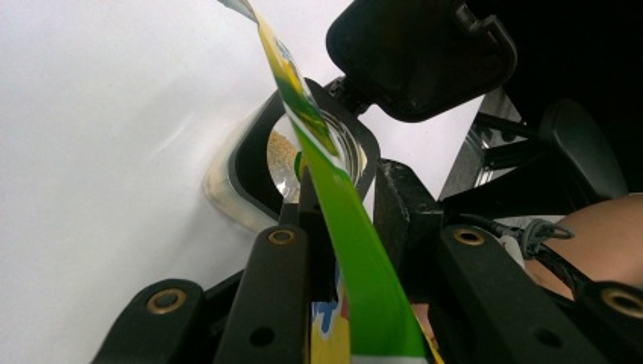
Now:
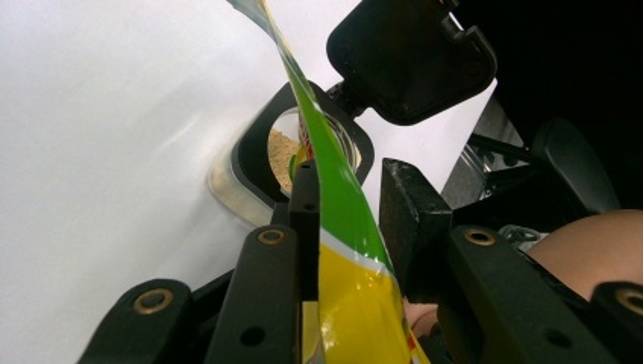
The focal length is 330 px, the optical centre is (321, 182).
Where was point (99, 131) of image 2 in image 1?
[83, 141]
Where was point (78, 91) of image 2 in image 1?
[56, 99]
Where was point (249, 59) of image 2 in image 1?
[241, 53]
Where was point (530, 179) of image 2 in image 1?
[535, 163]
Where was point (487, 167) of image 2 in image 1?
[485, 144]
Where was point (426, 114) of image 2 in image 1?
[437, 110]
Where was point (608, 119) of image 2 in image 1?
[610, 91]
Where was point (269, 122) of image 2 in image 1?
[266, 127]
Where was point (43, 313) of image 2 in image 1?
[38, 340]
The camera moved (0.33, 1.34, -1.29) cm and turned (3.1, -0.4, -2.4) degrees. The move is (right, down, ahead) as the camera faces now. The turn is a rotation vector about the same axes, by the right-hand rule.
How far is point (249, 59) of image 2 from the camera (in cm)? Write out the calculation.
In image 1: (241, 53)
Lens distortion: small
Without the rotation = (241, 53) rotated by (-3.1, 0.4, 2.4) degrees = (250, 70)
Shift in y = 70 - 59 = 11 px
Pixels from centre = 70 - 182 = -112 px
Depth = (focal length × move down - pixels from centre × move ahead) / shift = (330 × 1.34 - (-112) × (-1.29)) / 11 = (442.2 - 144.48) / 11 = 297.72 / 11 = 27.1 cm
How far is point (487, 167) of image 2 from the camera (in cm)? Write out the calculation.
In image 1: (485, 144)
Lens distortion: small
Without the rotation = (485, 144) rotated by (-3.1, 0.4, 2.4) degrees = (488, 169)
Shift in y = 169 - 167 = 2 px, too small to triangulate
Depth ≈ 142.5 cm
